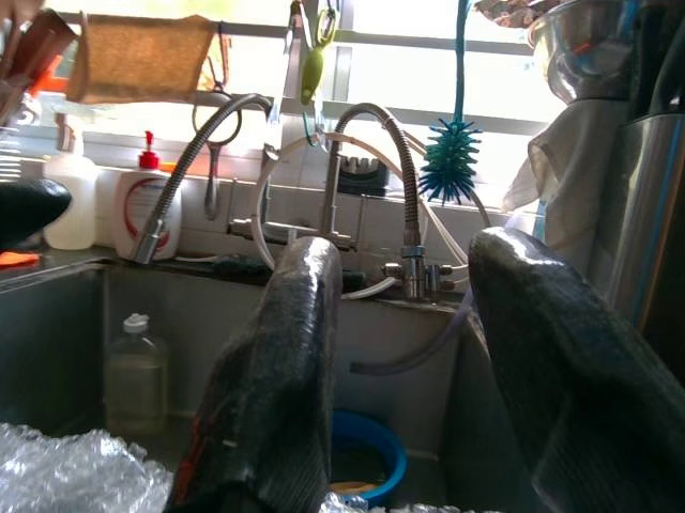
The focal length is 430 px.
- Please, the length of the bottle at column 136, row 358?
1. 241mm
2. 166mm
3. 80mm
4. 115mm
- 2
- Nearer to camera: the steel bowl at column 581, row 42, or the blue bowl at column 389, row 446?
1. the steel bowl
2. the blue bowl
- 1
